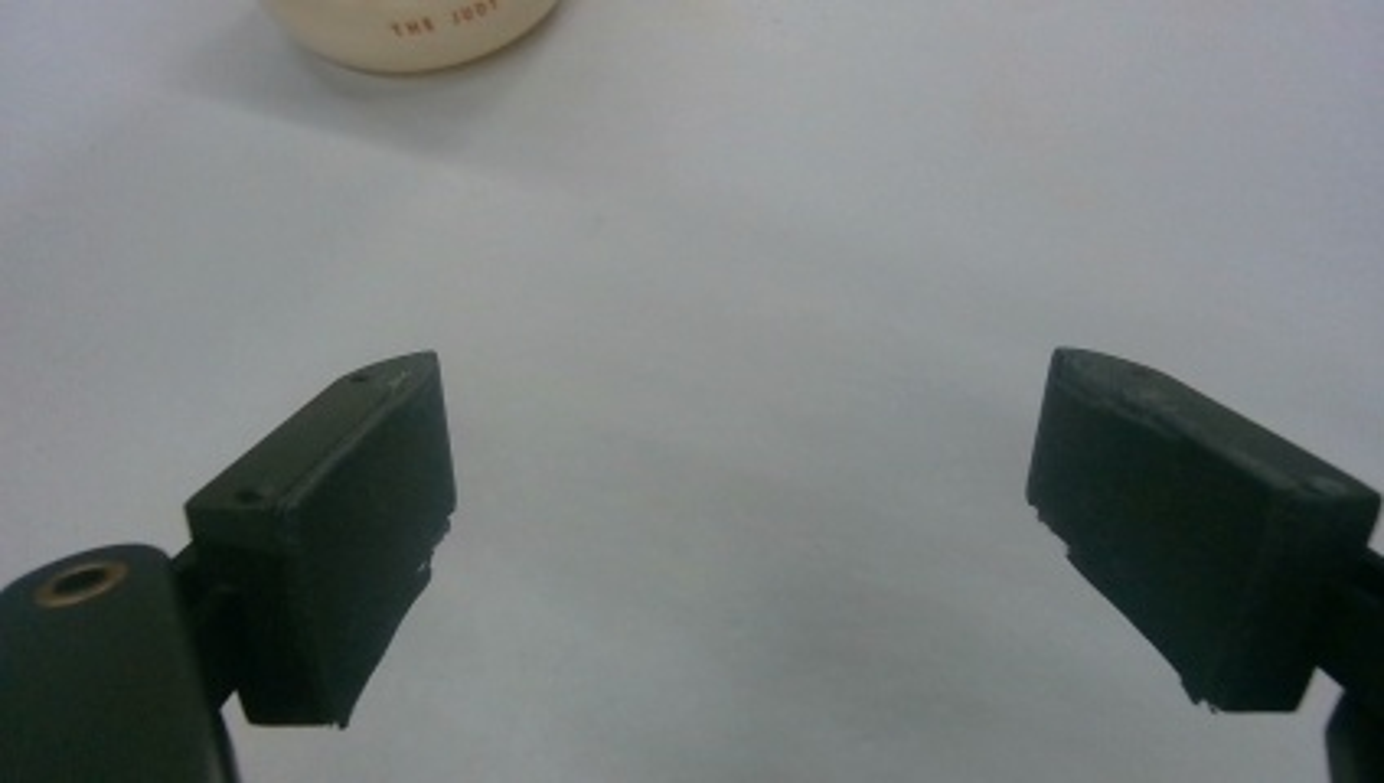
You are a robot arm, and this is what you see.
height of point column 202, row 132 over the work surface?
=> 0 mm
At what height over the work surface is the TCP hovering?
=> 48 mm
